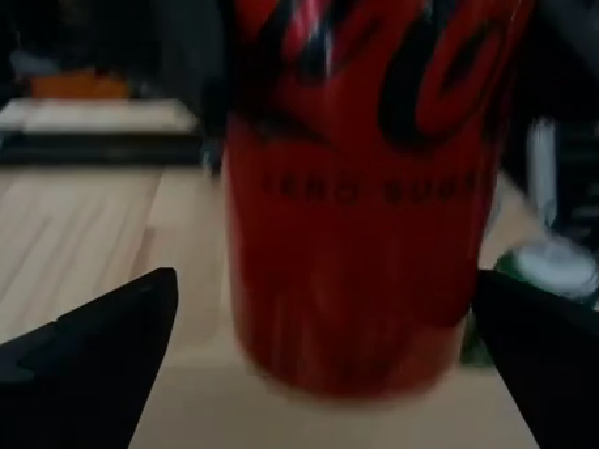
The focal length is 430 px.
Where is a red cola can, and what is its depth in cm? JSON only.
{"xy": [370, 63], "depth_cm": 6.9}
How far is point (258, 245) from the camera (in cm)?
9.1
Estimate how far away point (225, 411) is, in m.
0.18
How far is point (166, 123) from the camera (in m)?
0.64
